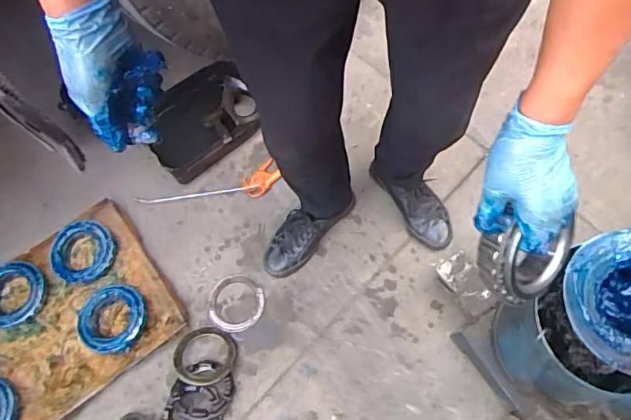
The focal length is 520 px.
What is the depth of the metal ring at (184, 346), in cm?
106.3
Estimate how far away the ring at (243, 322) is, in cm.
112.3
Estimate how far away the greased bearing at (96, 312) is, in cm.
109.4
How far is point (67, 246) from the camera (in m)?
1.144
